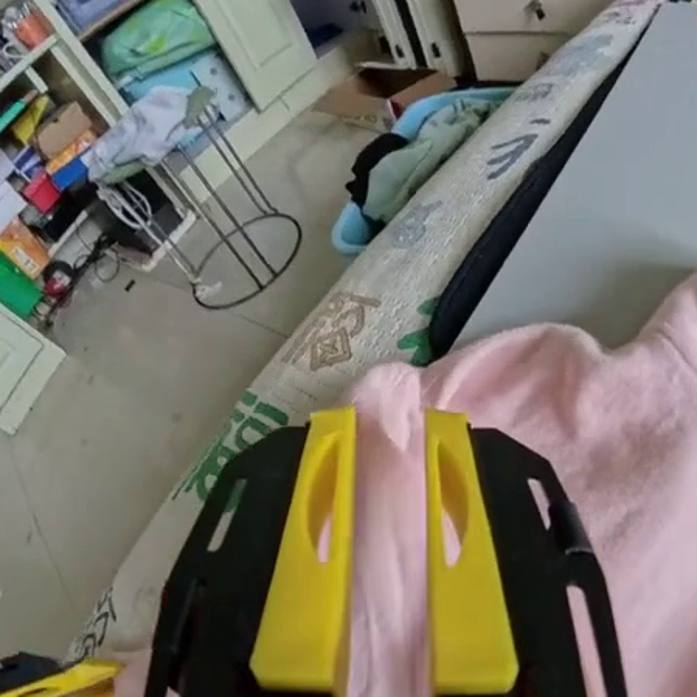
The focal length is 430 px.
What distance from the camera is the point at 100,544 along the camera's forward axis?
103.3 centimetres

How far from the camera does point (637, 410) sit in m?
0.18

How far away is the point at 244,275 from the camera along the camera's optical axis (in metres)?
1.41

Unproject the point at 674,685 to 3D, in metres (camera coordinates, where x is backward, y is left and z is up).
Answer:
(-0.114, -0.139, -0.140)

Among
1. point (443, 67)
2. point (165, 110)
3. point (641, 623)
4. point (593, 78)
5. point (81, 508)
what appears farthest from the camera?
point (443, 67)

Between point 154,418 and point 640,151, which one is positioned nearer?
point 640,151

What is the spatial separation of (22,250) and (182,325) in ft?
3.24

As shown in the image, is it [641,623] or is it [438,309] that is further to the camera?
[438,309]

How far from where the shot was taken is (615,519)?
161 mm

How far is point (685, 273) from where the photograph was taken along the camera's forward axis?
23.8 cm

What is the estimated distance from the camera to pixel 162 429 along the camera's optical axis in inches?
46.01

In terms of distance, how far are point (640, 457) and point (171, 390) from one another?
1.27m

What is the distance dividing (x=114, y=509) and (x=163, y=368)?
45.7cm

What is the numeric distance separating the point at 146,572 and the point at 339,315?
0.886 ft

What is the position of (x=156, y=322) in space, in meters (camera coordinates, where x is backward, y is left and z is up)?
(-1.484, 0.685, 0.108)

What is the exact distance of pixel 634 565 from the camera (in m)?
0.15

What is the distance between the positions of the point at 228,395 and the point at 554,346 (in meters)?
1.02

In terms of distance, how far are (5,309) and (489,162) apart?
180.4cm

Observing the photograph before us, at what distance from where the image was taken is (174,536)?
0.31 metres

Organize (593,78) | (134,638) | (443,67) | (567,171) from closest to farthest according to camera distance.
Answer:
1. (134,638)
2. (567,171)
3. (593,78)
4. (443,67)

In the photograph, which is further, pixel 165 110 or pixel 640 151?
pixel 165 110

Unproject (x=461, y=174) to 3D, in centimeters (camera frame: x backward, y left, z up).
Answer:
(-44.0, -11.7, 18.8)

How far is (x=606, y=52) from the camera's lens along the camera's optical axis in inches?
19.23
